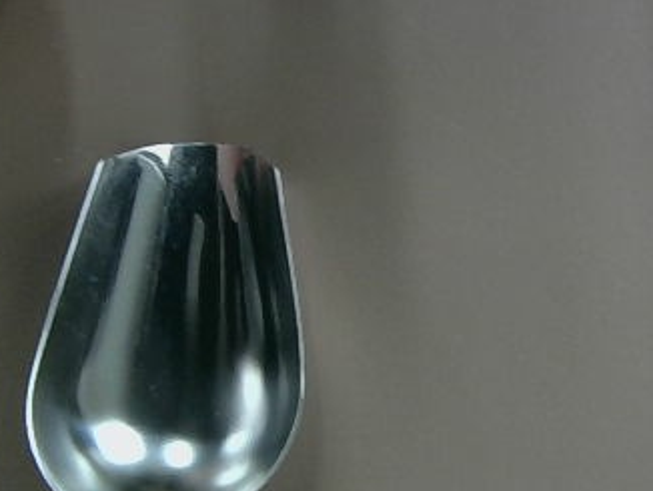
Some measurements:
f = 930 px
Check: the spot at [421, 141] nearer than 20 cm to camera? (Y/N)
Answer:
N
What's the depth of the spot at [171, 435] in this frame?
Answer:
35 cm
Give me the range from the camera to the spot at [57, 399].
Answer:
35 cm
What's the distance to the spot at [577, 295] from the camera position?
Answer:
37 cm
